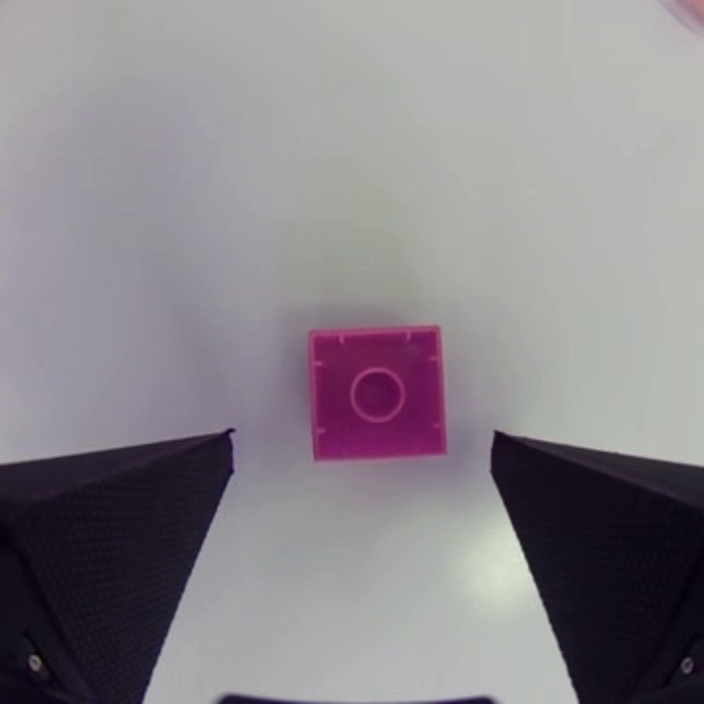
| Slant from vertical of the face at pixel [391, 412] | 89 deg |
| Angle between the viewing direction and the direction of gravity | 4 deg |
